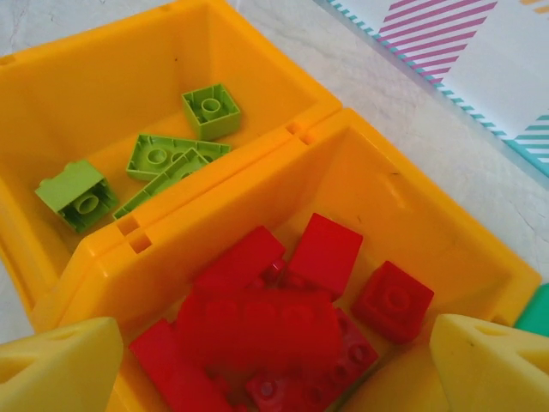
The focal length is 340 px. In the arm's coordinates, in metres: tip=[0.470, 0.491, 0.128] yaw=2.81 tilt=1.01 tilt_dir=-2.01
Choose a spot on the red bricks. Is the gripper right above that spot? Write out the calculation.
Red bricks: pixel (257, 326)
Going straight down, the gripper lands at: (250, 364)
Offset right in the image ≈ 0.002 m
Offset up in the image ≈ 0.016 m
Image right, in the arm's axes = (cos(yaw), sin(yaw)) = (cos(2.81), sin(2.81)) = (-0.946, 0.326)
Image up, in the arm's axes = (-sin(yaw), cos(yaw)) = (-0.326, -0.946)
Move = offset right × image right + offset up × image up = 0.002 × (-0.946, 0.326) + 0.016 × (-0.326, -0.946) = (-0.007, -0.014) m
Target = tip + move = (0.470, 0.491) + (-0.007, -0.014) = (0.463, 0.477) m
Distance to move = √((-0.007)² + (-0.014)²) = 0.016 m
Lined up (within 0.02 m)? 0.016 < 0.02, so yes
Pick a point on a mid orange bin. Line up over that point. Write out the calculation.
Mid orange bin: pixel (412, 184)
Going straight down, the gripper lands at: (250, 364)
Offset right in the image ≈ 0.070 m
Offset up in the image ≈ 0.073 m
Image right, in the arm's axes = (cos(yaw), sin(yaw)) = (cos(2.81), sin(2.81)) = (-0.946, 0.326)
Image up, in the arm's axes = (-sin(yaw), cos(yaw)) = (-0.326, -0.946)
Move = offset right × image right + offset up × image up = 0.070 × (-0.946, 0.326) + 0.073 × (-0.326, -0.946) = (-0.090, -0.046) m
Target = tip + move = (0.470, 0.491) + (-0.090, -0.046) = (0.380, 0.445) m
Distance to move = √((-0.090)² + (-0.046)²) = 0.101 m
Lined up before moving (within 0.02 m)? 0.101 ≥ 0.02, so no
